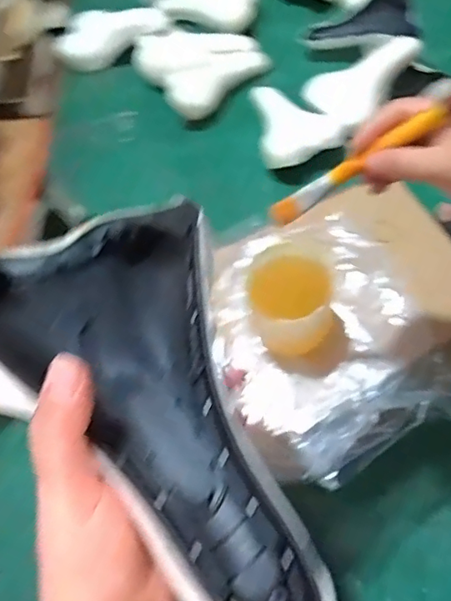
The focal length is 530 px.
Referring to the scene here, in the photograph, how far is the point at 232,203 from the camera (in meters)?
1.010

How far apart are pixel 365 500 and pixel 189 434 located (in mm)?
547

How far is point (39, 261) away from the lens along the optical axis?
1.124 ft

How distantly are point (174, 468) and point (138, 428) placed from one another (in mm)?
27

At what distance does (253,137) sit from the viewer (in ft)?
3.301

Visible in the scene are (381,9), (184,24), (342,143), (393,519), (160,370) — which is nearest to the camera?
(160,370)

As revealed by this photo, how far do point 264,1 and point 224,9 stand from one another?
134 millimetres

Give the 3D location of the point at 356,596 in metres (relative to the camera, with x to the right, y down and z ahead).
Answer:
(0.171, 0.365, 0.688)

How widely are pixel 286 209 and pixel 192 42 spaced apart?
85.8cm

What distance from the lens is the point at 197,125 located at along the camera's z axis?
108.1 centimetres

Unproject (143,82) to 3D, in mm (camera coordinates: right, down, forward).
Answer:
(-173, -490, 1166)

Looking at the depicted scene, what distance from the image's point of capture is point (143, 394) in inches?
10.85

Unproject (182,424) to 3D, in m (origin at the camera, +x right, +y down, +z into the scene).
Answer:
(-0.017, 0.057, 0.267)

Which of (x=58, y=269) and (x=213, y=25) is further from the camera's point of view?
(x=213, y=25)

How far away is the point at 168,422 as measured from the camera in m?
0.268

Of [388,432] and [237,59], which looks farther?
[237,59]

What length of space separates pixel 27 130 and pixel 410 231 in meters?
0.585

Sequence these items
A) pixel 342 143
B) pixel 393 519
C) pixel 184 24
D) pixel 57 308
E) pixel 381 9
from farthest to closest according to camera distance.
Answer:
pixel 184 24
pixel 381 9
pixel 342 143
pixel 393 519
pixel 57 308

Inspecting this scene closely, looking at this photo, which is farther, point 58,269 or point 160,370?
point 58,269

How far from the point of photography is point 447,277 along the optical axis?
61.4 cm

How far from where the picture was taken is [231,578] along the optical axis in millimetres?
224

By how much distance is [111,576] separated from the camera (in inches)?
9.65

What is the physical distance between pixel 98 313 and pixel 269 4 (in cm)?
123.7
